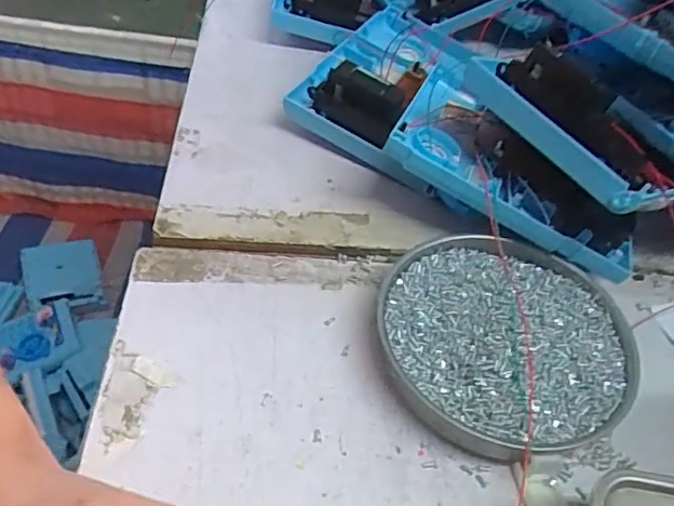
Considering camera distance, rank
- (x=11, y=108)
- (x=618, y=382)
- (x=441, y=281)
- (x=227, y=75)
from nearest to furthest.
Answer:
1. (x=618, y=382)
2. (x=441, y=281)
3. (x=227, y=75)
4. (x=11, y=108)

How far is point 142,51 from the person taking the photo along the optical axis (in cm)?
101.1

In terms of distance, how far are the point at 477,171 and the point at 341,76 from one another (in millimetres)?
115

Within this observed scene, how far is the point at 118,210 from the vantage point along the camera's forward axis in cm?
127.5

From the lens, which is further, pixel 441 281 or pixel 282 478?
pixel 441 281

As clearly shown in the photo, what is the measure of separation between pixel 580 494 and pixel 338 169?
9.90 inches

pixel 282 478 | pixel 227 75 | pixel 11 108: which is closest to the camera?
pixel 282 478

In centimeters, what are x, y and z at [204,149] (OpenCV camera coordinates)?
(-9.3, -7.3, 42.8)

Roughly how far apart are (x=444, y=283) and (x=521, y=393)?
0.077m

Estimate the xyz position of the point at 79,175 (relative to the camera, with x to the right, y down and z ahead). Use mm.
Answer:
(-518, -155, 1220)

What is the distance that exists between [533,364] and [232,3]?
455mm

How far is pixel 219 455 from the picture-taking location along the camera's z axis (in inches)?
11.25

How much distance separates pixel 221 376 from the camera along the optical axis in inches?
12.23

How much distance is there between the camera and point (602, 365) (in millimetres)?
320

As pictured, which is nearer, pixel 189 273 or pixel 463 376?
pixel 463 376

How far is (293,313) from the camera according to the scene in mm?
346

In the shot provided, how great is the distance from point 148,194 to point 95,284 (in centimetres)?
23.1

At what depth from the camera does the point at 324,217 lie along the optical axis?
392mm

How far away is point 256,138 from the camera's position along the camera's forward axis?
44.7cm

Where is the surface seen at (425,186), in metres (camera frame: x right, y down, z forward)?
(0.061, -0.046, 0.418)

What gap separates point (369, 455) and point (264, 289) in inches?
4.58

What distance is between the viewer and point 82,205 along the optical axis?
1.274 m

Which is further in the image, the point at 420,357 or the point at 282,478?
the point at 420,357
